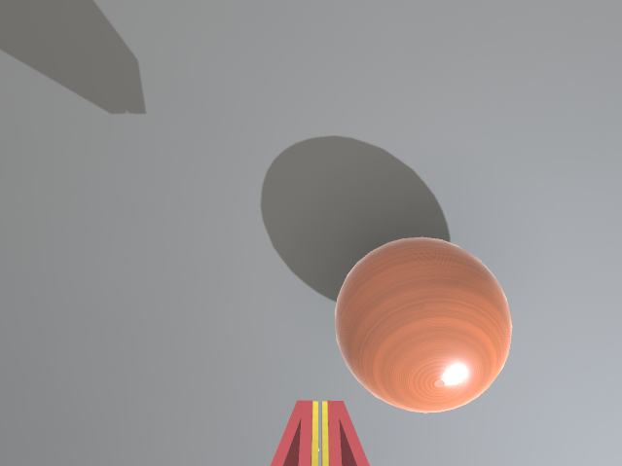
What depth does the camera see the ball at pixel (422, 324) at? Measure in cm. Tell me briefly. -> That's 13.8 centimetres.
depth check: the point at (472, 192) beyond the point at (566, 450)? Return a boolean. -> False
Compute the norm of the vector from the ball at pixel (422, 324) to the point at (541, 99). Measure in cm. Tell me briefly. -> ~10.0 centimetres
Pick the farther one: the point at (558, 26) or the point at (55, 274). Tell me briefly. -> That's the point at (55, 274).
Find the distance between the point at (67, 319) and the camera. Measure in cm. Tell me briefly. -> I'd estimate 21.6 centimetres.
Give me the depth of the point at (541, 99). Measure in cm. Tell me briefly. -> Roughly 16.6 centimetres.
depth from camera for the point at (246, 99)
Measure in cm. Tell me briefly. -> The point at (246, 99) sits about 16.9 centimetres away.
